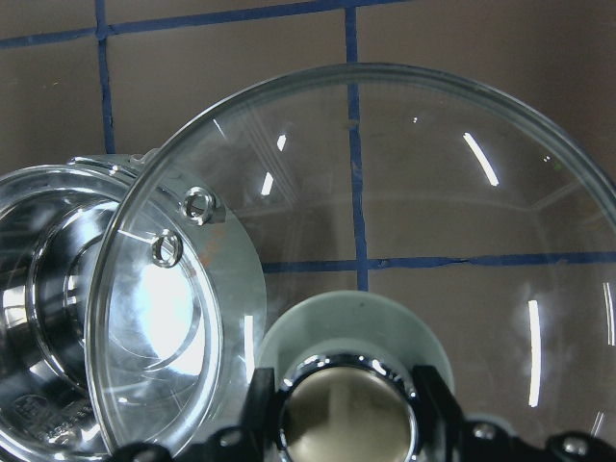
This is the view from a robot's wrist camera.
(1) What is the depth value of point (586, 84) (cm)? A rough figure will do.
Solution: It's roughly 38 cm from the lens.
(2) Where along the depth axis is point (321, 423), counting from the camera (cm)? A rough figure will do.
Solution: It's 13 cm away.
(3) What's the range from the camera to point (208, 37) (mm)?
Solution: Depth: 421 mm.
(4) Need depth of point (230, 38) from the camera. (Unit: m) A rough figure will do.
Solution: Close to 0.42 m.
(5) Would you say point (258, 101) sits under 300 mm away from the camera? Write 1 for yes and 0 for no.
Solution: 1
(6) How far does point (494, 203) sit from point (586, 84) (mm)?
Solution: 125 mm or so.
